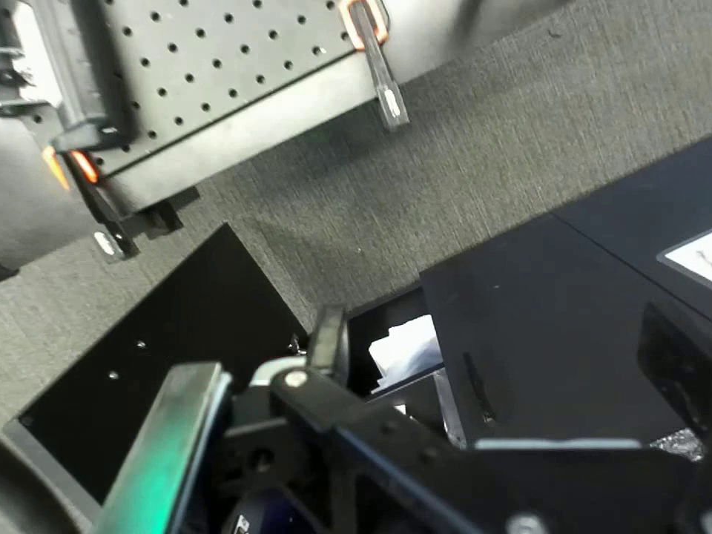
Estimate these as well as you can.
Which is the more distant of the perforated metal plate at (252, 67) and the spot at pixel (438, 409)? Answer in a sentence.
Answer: From the camera's viewpoint, the farther of the perforated metal plate at (252, 67) and the spot at pixel (438, 409) is the spot at pixel (438, 409).
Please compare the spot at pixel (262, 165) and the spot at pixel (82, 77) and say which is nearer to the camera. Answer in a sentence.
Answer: From the camera's viewpoint, the closer of the spot at pixel (262, 165) and the spot at pixel (82, 77) is the spot at pixel (82, 77).
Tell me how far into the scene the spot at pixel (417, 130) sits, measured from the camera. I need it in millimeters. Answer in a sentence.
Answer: The camera is separated from the spot at pixel (417, 130) by 1168 millimeters.
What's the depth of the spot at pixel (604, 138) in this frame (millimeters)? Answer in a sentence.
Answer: Looking through the camera, the spot at pixel (604, 138) is about 1148 millimeters away.
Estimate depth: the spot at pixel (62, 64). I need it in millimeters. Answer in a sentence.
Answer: The distance from the camera to the spot at pixel (62, 64) is 425 millimeters.
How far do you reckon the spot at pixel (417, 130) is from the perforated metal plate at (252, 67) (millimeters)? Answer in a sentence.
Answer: Going straight from the spot at pixel (417, 130) to the perforated metal plate at (252, 67) covers 765 millimeters.
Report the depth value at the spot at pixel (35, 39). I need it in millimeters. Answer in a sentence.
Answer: From the viewpoint of this photo, the spot at pixel (35, 39) is 429 millimeters away.
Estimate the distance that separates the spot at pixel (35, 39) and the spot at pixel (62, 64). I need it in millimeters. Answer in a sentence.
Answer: As the crow flies, the spot at pixel (35, 39) to the spot at pixel (62, 64) is 30 millimeters.
